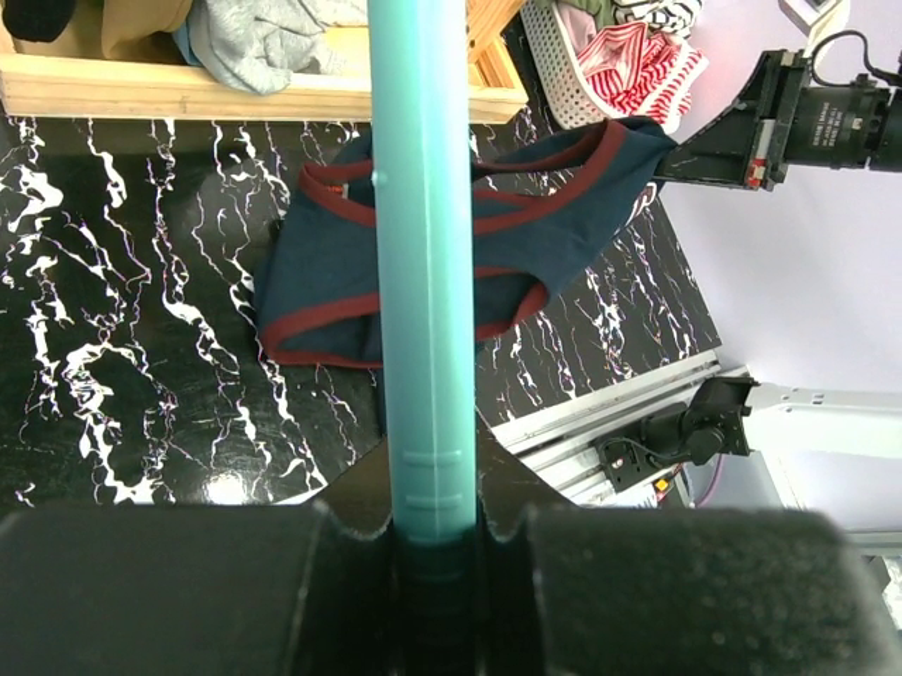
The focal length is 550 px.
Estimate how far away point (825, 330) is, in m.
0.805
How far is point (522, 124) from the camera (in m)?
0.797
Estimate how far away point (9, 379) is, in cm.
38.0
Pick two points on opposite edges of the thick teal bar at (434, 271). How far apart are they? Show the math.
True size ≈ 1.1 cm
Endpoints: (379, 273), (472, 270)
Apparent size = sqrt((472 - 379)^2 + (273 - 270)^2) = 93 px
